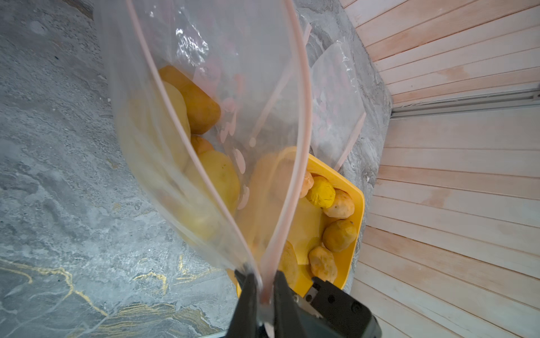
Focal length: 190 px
Can you tell if the spot at pixel (42, 247) is more than 0.4 meters away from the camera? -> no
What depth would a depth sensor at the camera report for the spot at pixel (380, 248)? -> 0.696 meters
Let me know whether the spot at pixel (345, 143) is farther from the camera than 0.3 meters. -> yes
Say whether the spot at pixel (436, 308) is located less than 0.9 meters from the camera that shot this. -> yes
The spot at pixel (112, 124) or the spot at pixel (171, 269): which one is farther away from the camera? -> the spot at pixel (171, 269)
